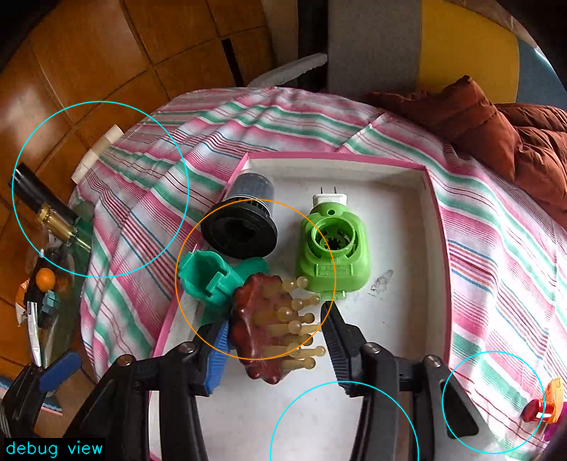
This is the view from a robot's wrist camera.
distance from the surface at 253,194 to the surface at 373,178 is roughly 11.8 centimetres
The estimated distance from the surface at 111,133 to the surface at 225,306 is 80.2 centimetres.
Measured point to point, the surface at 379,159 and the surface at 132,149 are 54.6 centimetres apart.
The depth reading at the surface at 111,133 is 51.3 centimetres.
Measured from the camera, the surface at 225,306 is 12.1 centimetres away.
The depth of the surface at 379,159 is 17.7 centimetres.
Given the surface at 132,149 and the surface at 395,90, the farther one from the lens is the surface at 395,90.
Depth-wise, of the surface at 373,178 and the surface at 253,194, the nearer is the surface at 253,194.
